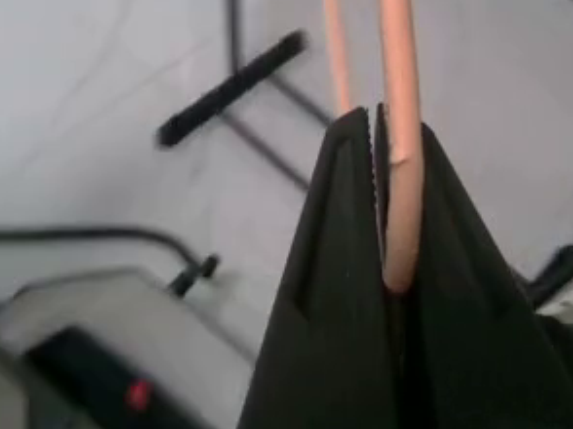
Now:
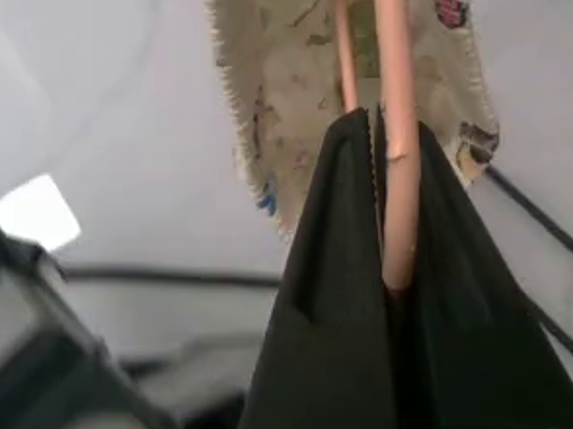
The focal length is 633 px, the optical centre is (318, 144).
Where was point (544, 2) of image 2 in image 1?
out of view
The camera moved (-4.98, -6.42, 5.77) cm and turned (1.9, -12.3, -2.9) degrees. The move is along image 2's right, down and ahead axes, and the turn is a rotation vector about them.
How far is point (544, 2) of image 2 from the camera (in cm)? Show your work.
Same point in image 1: out of view, so can't triangulate
Estimated depth ≈ 144.8 cm
